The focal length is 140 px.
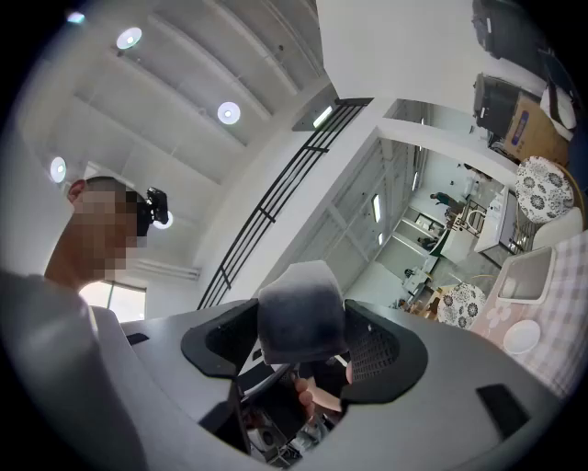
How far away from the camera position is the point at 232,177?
3768 millimetres

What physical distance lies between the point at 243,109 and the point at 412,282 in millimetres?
8852

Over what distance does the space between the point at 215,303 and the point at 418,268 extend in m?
7.228

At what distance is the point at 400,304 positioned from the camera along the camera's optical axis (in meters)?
4.653

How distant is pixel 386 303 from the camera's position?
5.009 meters

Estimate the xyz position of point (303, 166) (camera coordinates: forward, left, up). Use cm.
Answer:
(229.1, -10.4, 117.2)

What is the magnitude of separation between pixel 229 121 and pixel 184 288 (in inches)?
173.18

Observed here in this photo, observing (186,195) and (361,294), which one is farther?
(361,294)

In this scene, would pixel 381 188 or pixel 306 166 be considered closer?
pixel 306 166

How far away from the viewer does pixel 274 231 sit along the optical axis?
1.925m

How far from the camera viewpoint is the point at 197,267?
3.419 m

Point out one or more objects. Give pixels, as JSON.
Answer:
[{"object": "plate", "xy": [523, 338]}]

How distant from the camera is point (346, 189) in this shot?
2331 millimetres

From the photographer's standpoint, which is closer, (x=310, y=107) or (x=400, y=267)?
(x=310, y=107)

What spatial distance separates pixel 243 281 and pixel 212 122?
418.9 centimetres

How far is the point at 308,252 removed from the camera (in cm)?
258.6

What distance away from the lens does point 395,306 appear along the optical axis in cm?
473.4

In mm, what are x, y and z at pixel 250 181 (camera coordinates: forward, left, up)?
(3204, 1166, 1287)
